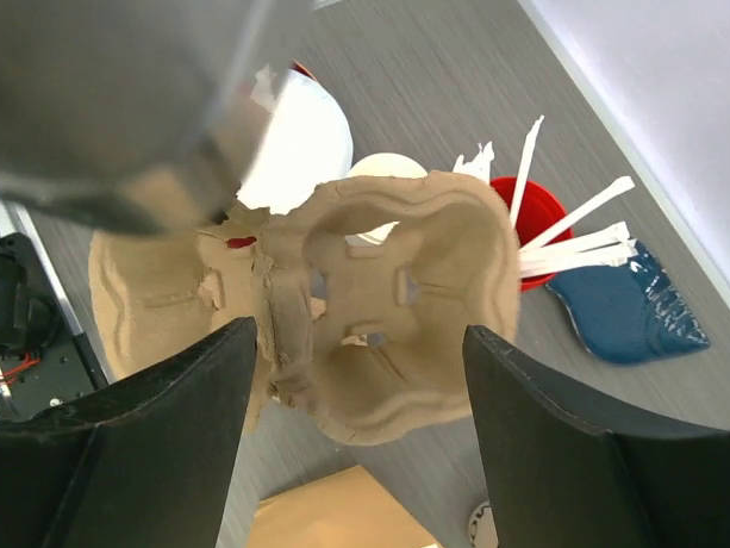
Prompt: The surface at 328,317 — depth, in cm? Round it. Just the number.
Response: 20

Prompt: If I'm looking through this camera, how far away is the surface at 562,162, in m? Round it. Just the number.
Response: 0.62

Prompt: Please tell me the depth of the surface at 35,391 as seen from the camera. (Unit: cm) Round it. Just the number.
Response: 46

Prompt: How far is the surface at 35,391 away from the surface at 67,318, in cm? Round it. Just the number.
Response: 8

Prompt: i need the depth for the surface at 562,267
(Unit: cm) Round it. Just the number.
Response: 41

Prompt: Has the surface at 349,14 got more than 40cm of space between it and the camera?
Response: yes

